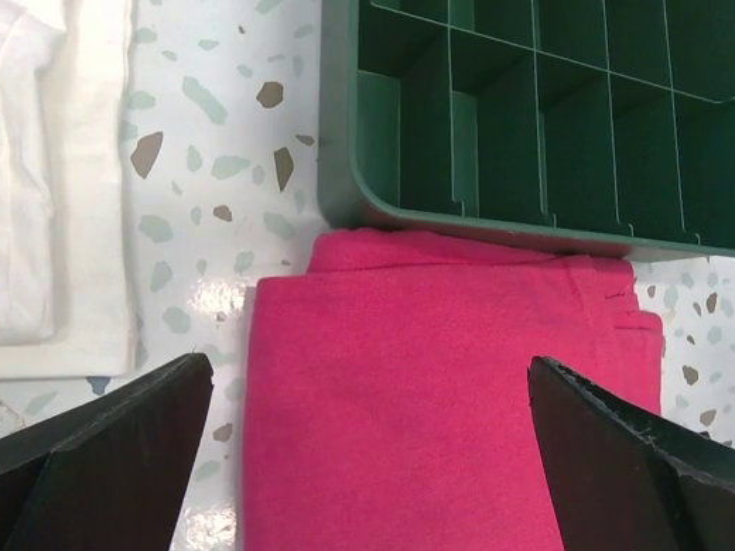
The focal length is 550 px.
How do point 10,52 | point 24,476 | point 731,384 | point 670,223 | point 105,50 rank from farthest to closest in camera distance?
1. point 731,384
2. point 670,223
3. point 105,50
4. point 10,52
5. point 24,476

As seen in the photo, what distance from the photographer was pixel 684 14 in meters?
0.41

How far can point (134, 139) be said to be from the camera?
0.30 meters

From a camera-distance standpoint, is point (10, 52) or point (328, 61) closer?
point (10, 52)

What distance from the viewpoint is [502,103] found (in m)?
0.35

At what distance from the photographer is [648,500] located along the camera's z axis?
0.08 metres

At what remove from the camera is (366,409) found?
0.970ft

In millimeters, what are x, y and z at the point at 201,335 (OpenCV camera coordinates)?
(-88, 32, 297)

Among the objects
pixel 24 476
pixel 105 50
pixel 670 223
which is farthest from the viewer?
pixel 670 223

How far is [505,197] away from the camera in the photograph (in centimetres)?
34.3

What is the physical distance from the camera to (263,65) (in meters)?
0.33

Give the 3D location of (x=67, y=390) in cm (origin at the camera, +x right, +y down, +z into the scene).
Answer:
(-14.4, 5.5, 27.1)

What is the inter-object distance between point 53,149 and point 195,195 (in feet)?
0.23

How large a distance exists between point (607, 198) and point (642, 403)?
0.15 m

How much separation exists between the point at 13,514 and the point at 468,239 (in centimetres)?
27.9

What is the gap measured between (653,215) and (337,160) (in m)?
0.24

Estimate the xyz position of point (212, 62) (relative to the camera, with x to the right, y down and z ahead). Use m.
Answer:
(-0.088, -0.122, 0.319)

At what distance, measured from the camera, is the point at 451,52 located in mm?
328

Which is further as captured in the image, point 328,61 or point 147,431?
point 328,61

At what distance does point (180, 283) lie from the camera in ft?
0.97

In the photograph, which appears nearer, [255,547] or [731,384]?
[255,547]

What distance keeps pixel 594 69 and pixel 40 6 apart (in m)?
0.31

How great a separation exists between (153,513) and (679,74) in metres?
0.47
